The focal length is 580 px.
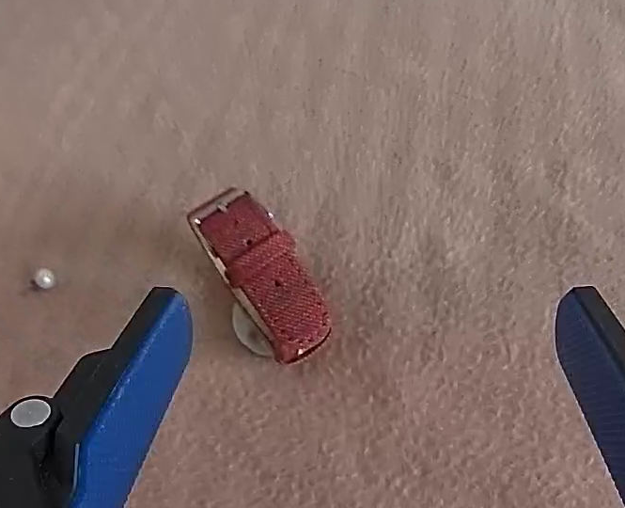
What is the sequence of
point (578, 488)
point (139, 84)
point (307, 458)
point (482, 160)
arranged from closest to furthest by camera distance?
1. point (578, 488)
2. point (307, 458)
3. point (482, 160)
4. point (139, 84)

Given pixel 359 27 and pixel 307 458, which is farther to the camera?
pixel 359 27

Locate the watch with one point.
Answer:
[260, 279]

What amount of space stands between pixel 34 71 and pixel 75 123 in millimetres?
68

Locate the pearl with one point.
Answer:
(41,279)

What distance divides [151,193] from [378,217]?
97 millimetres

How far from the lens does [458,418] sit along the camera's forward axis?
0.173 m

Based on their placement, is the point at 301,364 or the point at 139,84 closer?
the point at 301,364

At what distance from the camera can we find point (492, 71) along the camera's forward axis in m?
0.241

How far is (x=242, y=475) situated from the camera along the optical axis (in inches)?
6.93

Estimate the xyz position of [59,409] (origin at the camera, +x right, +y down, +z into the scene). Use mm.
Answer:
(-40, 26, 84)

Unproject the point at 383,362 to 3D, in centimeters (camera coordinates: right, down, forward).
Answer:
(2.3, 3.6, 18.7)

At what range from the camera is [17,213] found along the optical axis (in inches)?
9.76

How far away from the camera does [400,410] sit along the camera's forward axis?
17.8 centimetres

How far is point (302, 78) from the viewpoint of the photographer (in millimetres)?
259

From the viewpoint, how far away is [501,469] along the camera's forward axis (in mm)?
162

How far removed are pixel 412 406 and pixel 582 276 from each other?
74 mm

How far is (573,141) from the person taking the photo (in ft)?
0.701

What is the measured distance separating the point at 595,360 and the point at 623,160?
5.66 inches
